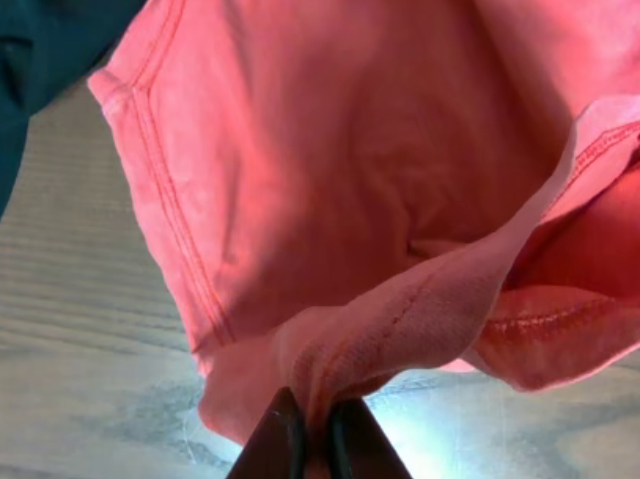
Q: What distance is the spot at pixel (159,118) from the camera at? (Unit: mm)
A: 255 mm.
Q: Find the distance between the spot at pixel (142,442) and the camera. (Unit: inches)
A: 10.7 in.
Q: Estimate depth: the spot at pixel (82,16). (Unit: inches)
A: 9.5 in.
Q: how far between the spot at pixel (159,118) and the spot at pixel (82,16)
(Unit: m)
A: 0.059 m.
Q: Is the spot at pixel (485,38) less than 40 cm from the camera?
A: Yes.
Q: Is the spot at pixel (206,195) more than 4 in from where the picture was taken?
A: Yes.
